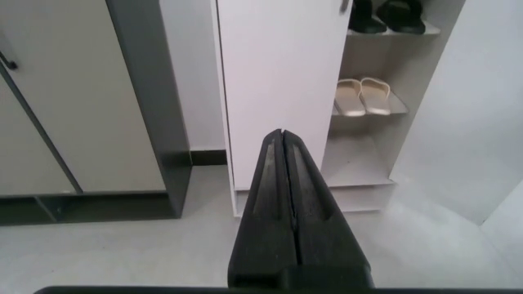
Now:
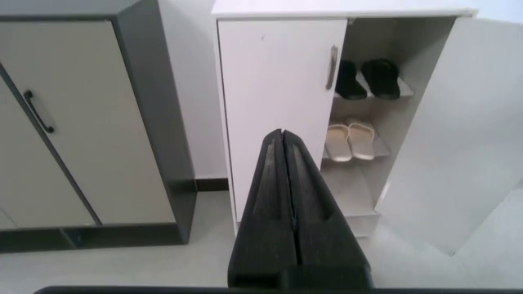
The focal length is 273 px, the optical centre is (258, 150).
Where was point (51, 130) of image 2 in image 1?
[14, 66]
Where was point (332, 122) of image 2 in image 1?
[342, 78]
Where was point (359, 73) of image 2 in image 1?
[374, 14]
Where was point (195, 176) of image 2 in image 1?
[190, 148]
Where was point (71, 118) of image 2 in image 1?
[37, 50]
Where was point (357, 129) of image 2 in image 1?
[370, 86]
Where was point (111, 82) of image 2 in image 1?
[82, 0]
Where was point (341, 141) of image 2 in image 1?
[352, 98]
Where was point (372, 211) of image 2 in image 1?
[386, 179]
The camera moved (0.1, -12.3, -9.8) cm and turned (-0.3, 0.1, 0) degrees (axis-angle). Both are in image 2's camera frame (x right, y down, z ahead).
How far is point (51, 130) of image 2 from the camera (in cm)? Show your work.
Match in image 1: (14, 66)
Lens distortion: small
Corrected for the turn = (14, 66) rotated by (0.3, -0.1, 0) degrees = (13, 64)
Parallax in y = 64 - 130 = -66 px
Pixels from centre = 64 - 150 = -86 px
Depth = (focal length · move down - pixels from centre · move ahead) / parallax = (273 · (-12.3) - (-86) · (-9.8)) / (-66) = (-3357.9 - 842.8) / (-66) = -4200.7 / (-66) = 63.6 cm
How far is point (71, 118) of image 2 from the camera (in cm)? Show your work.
Match in image 1: (37, 50)
Lens distortion: small
Corrected for the turn = (37, 50) rotated by (0.3, -0.1, 0) degrees = (36, 48)
Parallax in y = 48 - 118 = -70 px
Pixels from centre = 48 - 150 = -102 px
Depth = (focal length · move down - pixels from centre · move ahead) / parallax = (273 · (-12.3) - (-102) · (-9.8)) / (-70) = (-3357.9 - 999.6) / (-70) = -4357.5 / (-70) = 62.2 cm
